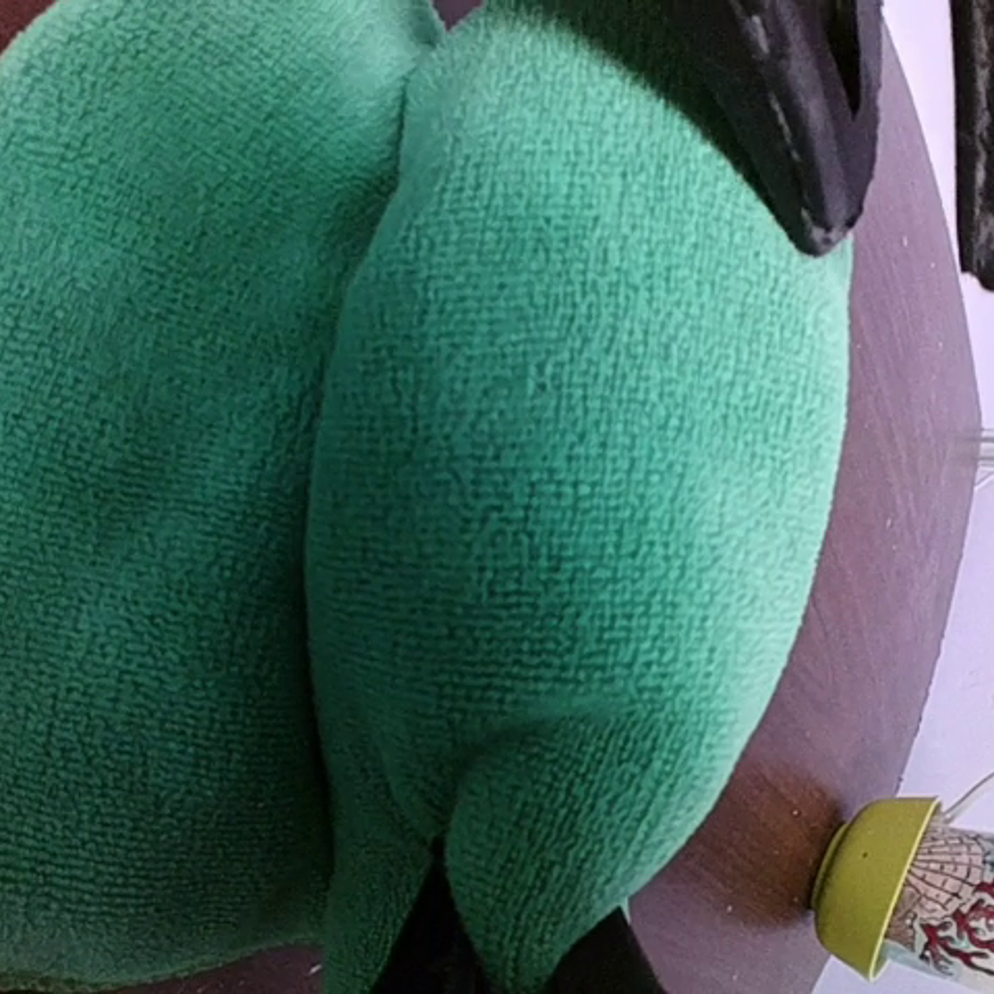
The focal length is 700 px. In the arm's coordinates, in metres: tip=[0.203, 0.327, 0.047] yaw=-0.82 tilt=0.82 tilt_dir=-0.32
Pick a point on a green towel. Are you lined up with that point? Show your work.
Green towel: pixel (295, 346)
Where the gripper would land if lowered straight down: (409, 806)
Gap right in the picture ~ -0.020 m
Gap up in the picture ~ 0.075 m
Picture right, in the arm's axes = (cos(yaw), sin(yaw)) = (cos(-0.82), sin(-0.82)) = (0.682, -0.731)
Picture up, in the arm's axes = (-sin(yaw), cos(yaw)) = (0.731, 0.682)
Move = gap right * picture right + gap up * picture up = -0.020 * (0.682, -0.731) + 0.075 * (0.731, 0.682) = (0.041, 0.066) m
Goal = tip + move = (0.203, 0.327) + (0.041, 0.066) = (0.244, 0.393) m
Length of the move = sqrt(0.041**2 + 0.066**2) = 0.078 m
Lined up (within 0.02 m)? 0.078 >= 0.02, so no
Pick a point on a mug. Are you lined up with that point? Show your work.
Mug: pixel (976, 910)
Where the gripper would land if lowered straight down: (409, 806)
Gap right in the picture ~ 0.262 m
Gap up in the picture ~ -0.160 m
Picture right, in the arm's axes = (cos(yaw), sin(yaw)) = (cos(-0.82), sin(-0.82)) = (0.682, -0.731)
Picture up, in the arm's axes = (-sin(yaw), cos(yaw)) = (0.731, 0.682)
Move = gap right * picture right + gap up * picture up = 0.262 * (0.682, -0.731) + (-0.160) * (0.731, 0.682) = (0.062, -0.301) m
Goal = tip + move = (0.203, 0.327) + (0.062, -0.301) = (0.265, 0.026) m
Length of the move = sqrt(0.062**2 + (-0.301)**2) = 0.307 m
Lined up (within 0.02 m)? 0.307 >= 0.02, so no
